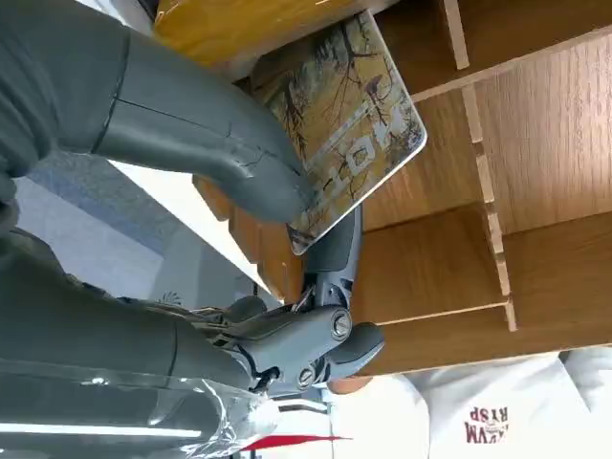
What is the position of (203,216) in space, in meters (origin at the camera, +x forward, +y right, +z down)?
(0.351, -0.087, -0.011)

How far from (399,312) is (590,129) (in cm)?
12.5

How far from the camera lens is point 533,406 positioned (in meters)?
0.79

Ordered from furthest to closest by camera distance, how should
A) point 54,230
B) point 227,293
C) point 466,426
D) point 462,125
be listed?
point 54,230 → point 227,293 → point 466,426 → point 462,125

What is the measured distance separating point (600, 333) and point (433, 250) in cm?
8.6

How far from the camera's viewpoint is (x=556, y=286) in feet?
0.70

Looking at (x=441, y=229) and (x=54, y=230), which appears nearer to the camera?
(x=441, y=229)

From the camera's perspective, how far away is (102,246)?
199.3cm

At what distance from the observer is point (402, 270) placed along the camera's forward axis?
22.6cm

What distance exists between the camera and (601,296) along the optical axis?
0.671ft

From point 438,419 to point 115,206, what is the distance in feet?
5.12

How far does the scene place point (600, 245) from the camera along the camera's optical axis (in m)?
0.22

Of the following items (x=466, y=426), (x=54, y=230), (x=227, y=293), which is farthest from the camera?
(x=54, y=230)

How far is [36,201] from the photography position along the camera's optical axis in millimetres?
1713

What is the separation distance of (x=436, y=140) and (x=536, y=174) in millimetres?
56

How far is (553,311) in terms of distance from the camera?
21.0 cm

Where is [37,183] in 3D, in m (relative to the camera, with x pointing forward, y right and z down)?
(1.655, -1.090, -0.188)

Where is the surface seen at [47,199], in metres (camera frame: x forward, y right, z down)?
(1.724, -1.093, -0.127)

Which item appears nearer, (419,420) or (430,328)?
(430,328)

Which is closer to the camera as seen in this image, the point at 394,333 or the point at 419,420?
the point at 394,333

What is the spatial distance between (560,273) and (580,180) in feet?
0.16

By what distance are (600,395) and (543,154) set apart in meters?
0.89

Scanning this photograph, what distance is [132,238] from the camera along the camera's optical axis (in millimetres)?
2056
